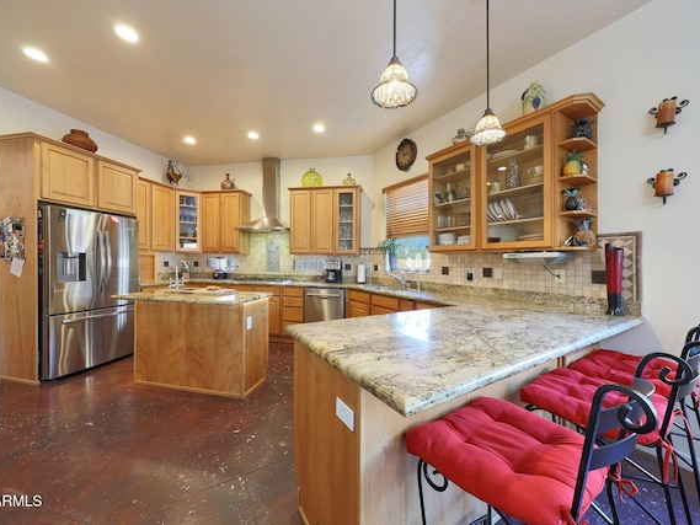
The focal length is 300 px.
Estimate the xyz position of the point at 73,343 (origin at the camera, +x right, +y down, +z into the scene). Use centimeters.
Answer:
(-274, 80, 289)

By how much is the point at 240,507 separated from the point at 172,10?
289cm

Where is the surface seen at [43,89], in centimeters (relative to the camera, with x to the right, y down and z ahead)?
(-292, -165, 279)

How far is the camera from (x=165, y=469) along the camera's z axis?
1.65 m

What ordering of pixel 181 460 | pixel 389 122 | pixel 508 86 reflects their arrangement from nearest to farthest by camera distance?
pixel 181 460 → pixel 508 86 → pixel 389 122

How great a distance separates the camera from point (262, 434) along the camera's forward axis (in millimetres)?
2001

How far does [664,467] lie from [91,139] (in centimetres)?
509

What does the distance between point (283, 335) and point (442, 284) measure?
2.30m

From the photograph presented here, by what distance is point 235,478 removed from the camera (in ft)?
5.24

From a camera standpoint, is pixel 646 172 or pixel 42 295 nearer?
pixel 646 172

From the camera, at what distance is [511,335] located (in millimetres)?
1317

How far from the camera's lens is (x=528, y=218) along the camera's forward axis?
2286mm

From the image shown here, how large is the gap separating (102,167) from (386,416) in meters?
3.94

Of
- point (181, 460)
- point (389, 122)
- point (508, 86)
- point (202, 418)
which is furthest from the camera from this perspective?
point (389, 122)

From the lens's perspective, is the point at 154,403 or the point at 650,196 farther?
the point at 154,403

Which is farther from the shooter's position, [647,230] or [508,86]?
[508,86]

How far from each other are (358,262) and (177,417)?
118 inches

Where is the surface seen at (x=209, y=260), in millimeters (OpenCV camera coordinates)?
(-2426, -42, 5076)

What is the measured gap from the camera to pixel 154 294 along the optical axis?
2.64 meters

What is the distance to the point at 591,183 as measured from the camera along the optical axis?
7.03ft

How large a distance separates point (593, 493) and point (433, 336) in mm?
649

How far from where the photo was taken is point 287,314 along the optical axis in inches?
165

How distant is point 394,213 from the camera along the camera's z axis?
4.07m
